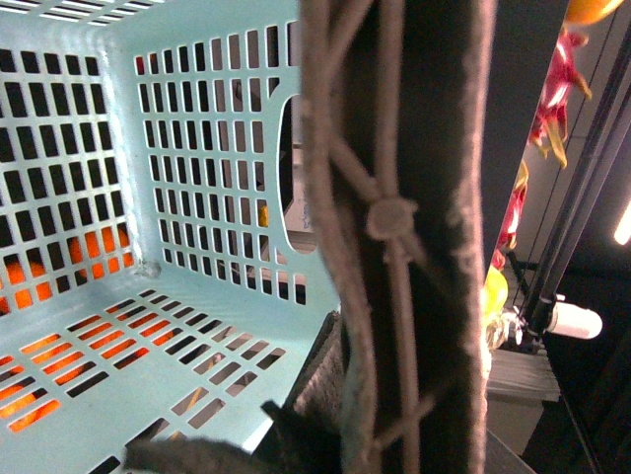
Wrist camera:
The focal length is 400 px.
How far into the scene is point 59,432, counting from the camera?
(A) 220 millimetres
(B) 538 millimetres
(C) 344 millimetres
(A) 220 millimetres
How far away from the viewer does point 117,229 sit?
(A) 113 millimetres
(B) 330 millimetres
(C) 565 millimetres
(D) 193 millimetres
(B) 330 millimetres
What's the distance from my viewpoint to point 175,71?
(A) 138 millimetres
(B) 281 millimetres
(B) 281 millimetres
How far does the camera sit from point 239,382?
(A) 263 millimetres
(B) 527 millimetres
(A) 263 millimetres
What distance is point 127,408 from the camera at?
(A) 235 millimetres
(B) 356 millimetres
(A) 235 millimetres
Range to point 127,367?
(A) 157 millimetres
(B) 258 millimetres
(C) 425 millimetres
(B) 258 millimetres
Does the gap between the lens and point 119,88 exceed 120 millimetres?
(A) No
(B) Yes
(B) Yes
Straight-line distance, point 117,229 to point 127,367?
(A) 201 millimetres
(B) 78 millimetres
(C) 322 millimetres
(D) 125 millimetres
(D) 125 millimetres
